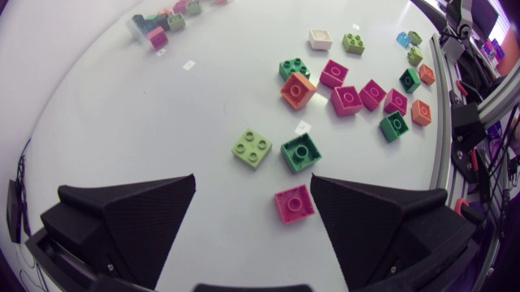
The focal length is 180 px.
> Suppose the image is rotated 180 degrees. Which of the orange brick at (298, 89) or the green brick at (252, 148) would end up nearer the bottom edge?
the orange brick
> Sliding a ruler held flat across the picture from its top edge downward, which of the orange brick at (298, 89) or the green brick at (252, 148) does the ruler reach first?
the orange brick
